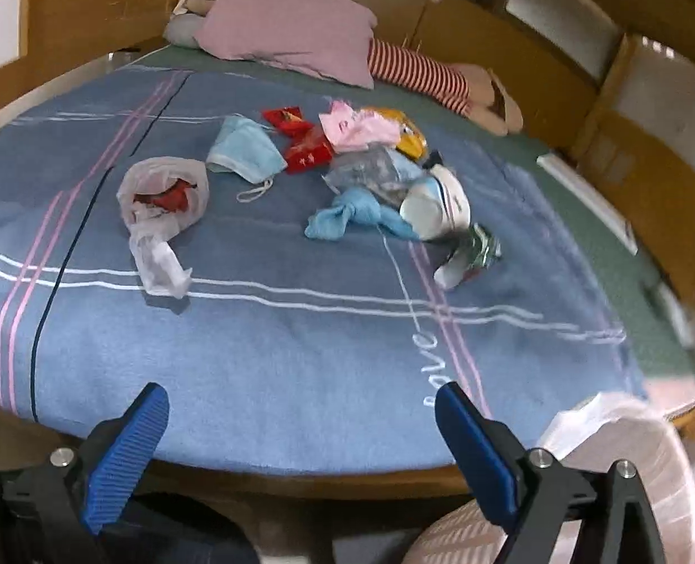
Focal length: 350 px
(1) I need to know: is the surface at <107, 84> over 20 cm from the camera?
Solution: yep
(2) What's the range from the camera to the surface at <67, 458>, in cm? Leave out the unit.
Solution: 5.4
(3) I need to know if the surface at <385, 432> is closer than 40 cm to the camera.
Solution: yep
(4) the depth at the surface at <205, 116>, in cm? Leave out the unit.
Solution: 42.3
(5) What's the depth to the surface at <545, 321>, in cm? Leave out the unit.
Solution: 36.2
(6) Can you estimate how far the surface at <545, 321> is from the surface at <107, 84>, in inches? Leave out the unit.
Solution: 30.6
